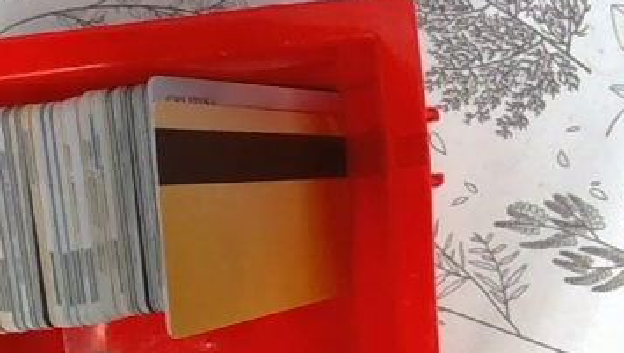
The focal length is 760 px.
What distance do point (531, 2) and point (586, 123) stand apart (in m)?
0.042

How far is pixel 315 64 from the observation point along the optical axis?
0.629 feet

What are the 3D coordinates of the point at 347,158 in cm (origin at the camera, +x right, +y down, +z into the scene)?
(0.9, -0.4, 22.4)

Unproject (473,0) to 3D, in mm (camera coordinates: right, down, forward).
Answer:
(49, -53, 253)

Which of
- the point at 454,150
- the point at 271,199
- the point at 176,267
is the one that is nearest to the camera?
the point at 176,267

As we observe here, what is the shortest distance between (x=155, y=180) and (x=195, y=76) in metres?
0.029

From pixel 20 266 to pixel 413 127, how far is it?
0.319 feet

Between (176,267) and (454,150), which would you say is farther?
(454,150)

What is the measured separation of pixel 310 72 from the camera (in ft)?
0.649

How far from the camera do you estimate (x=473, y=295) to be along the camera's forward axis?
0.254 metres

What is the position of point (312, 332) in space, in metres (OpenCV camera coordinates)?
(0.000, 0.052, 0.248)

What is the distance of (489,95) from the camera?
0.832 ft

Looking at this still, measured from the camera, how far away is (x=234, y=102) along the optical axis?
0.615 feet

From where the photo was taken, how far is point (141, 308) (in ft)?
0.571

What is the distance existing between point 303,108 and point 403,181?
0.041m

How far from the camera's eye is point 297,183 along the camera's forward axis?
20.8 centimetres

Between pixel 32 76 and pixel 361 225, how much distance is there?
0.098 metres

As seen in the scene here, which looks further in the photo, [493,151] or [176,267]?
[493,151]

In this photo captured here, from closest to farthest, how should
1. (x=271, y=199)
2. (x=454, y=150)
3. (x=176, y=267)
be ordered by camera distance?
(x=176, y=267) < (x=271, y=199) < (x=454, y=150)

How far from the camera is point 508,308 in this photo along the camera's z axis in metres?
0.255

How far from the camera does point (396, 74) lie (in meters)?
0.179

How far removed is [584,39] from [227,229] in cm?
13.7
